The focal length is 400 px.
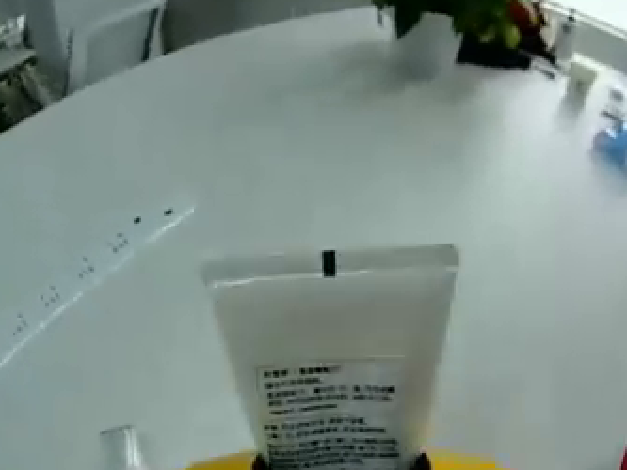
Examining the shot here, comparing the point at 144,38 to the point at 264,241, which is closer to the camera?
the point at 264,241

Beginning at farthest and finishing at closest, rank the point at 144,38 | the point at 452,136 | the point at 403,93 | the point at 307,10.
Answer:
the point at 307,10, the point at 144,38, the point at 403,93, the point at 452,136

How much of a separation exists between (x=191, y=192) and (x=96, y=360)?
207mm

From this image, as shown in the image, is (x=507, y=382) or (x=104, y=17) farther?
(x=104, y=17)

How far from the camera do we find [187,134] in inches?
20.30

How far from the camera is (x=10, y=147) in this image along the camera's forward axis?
566mm

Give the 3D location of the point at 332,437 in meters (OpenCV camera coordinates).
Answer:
(0.004, 0.048, 0.087)

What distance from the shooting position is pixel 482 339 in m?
0.270

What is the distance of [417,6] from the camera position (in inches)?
23.57

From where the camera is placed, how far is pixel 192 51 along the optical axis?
879 mm

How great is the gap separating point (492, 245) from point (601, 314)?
0.124 m

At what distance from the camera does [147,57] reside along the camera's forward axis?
1.084 metres

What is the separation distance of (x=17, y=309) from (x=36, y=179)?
25.4 cm

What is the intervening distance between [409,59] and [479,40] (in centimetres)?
16.7

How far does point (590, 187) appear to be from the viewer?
0.439 m

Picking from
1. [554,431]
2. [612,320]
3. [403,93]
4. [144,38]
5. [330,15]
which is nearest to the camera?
[554,431]

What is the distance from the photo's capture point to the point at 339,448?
3.47 inches

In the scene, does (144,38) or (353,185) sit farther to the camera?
(144,38)

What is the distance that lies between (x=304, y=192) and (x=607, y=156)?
506mm

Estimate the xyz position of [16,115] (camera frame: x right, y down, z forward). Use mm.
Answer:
(-2575, -1137, 2659)

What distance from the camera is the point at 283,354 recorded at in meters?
0.080

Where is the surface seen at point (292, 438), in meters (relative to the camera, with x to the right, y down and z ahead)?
(-0.005, 0.049, 0.087)

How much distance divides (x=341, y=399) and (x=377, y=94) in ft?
1.979
